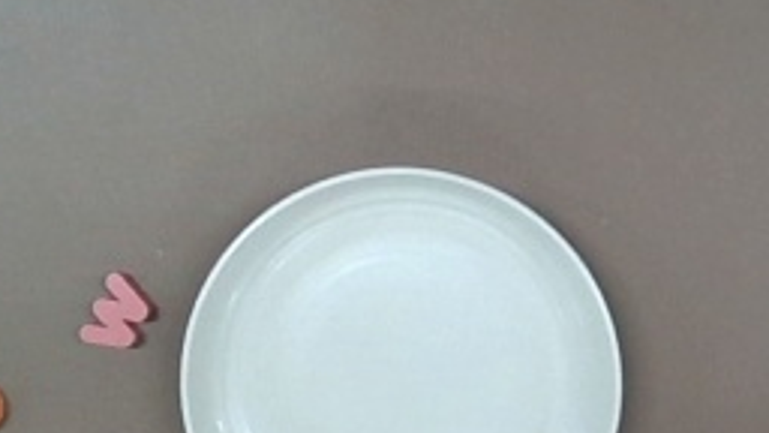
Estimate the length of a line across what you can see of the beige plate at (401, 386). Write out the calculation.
Actual span ≈ 20.2 cm
Edges: (181, 386), (623, 386)
Span in pixels = 623 - 181 = 442 px
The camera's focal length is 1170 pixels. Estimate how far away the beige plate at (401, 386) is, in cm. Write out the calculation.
Depth = focal length · actual span / span in pixels = 1170 · 20.2 / 442 = 53.5 cm
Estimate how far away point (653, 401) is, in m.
0.553
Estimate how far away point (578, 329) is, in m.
0.529
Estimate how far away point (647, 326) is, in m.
0.549
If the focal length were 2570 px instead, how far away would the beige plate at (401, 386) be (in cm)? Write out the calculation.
Depth = focal length · actual span / span in pixels = 2570 · 20.2 / 442 = 117.5 cm
